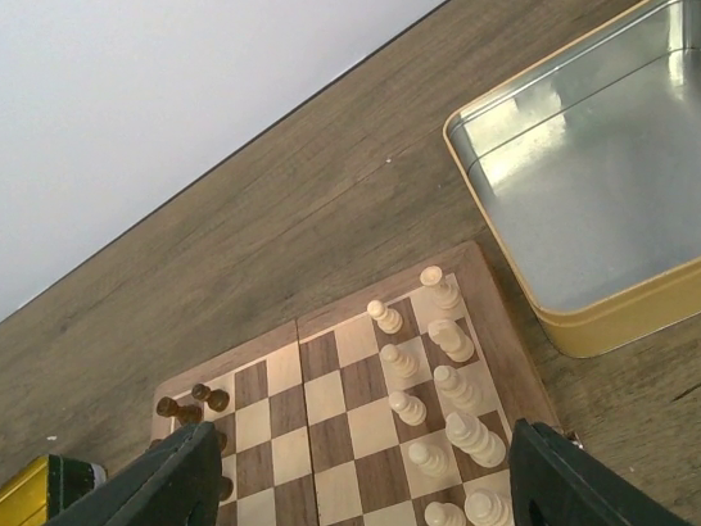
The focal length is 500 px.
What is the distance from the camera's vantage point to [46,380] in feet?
1.81

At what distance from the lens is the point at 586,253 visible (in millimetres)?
316

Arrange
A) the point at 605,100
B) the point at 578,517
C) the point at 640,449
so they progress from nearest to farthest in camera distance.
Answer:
the point at 578,517 → the point at 640,449 → the point at 605,100

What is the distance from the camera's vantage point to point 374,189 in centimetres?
44.7

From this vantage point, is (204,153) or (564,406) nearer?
(564,406)

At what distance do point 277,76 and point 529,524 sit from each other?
1.902ft

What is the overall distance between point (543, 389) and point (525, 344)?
1.26 inches

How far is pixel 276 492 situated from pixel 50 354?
15.88 inches

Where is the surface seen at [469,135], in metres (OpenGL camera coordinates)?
(0.087, 0.093, -0.366)

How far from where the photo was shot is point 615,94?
0.36 metres

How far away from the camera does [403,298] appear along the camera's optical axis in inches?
13.29

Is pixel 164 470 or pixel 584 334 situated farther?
pixel 584 334

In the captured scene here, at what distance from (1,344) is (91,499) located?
2.386 ft

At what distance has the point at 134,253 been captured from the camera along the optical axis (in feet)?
1.97

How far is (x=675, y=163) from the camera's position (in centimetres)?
31.6

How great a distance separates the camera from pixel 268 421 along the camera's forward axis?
34.0cm

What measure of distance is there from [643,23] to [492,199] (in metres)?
0.15

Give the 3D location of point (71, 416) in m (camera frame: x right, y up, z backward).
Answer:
(-0.279, -0.153, -0.495)

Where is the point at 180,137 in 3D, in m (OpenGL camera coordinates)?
(-0.204, 0.150, -0.606)

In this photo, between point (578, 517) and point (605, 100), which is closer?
point (578, 517)

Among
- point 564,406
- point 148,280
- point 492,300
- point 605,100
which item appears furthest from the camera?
point 148,280

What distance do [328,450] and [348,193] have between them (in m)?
0.24

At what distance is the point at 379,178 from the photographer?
1.477 ft
